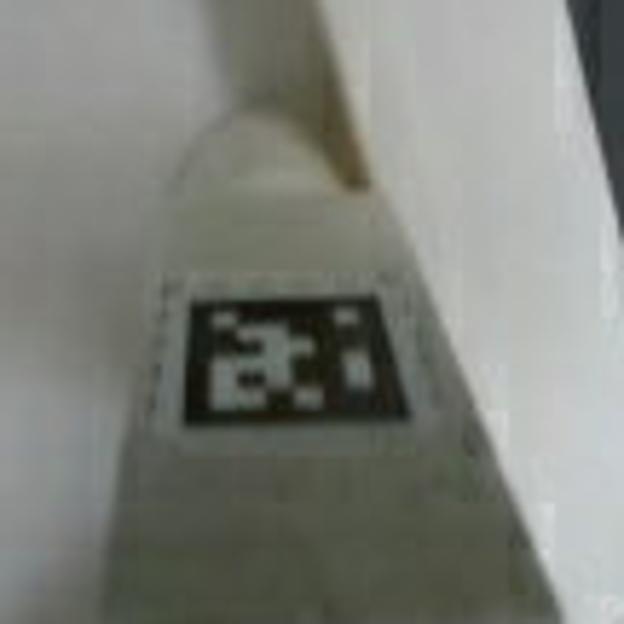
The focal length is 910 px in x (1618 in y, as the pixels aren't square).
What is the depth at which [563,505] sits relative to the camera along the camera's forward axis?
13.0cm

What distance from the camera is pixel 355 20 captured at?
11.6 cm

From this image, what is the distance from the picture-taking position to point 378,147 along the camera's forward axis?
119 millimetres

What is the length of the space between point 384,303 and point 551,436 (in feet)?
0.160

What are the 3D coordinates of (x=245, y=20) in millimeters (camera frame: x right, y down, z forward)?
(-10, -25, 140)

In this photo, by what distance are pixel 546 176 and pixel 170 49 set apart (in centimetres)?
5.6

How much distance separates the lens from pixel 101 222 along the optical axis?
0.467 ft

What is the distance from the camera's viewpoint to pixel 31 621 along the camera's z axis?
152mm

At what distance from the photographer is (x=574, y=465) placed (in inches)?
5.09

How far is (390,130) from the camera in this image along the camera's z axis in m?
0.119

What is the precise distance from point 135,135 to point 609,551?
0.078 m

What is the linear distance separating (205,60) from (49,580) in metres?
0.056

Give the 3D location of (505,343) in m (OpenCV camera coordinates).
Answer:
(0.026, 0.002, 0.125)

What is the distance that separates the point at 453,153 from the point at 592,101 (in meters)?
0.041

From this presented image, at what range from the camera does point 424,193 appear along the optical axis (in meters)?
0.121

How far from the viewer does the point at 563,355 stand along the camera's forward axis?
0.415 ft

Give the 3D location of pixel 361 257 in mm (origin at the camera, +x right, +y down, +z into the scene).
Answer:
(5, -3, 95)
